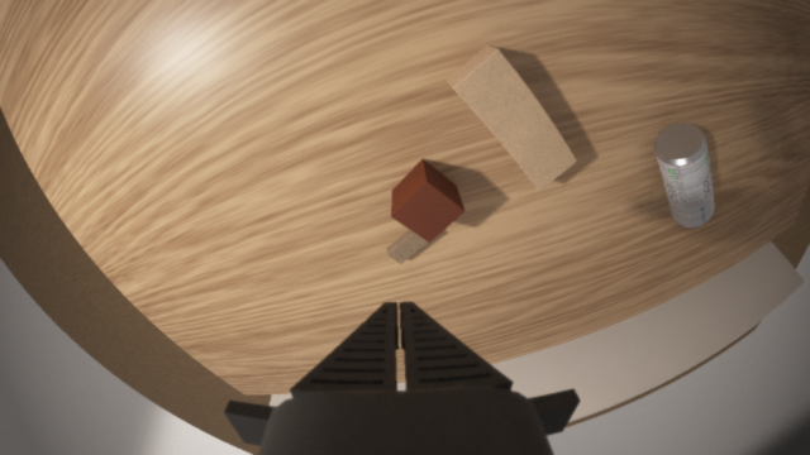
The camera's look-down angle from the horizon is 53 deg.
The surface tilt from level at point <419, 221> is 0 deg.
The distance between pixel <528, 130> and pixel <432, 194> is 3.8 in.
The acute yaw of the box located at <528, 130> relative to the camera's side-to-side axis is 45 deg.
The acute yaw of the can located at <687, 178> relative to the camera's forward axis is 43 deg.
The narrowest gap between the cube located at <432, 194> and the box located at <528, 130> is 2.4 in.
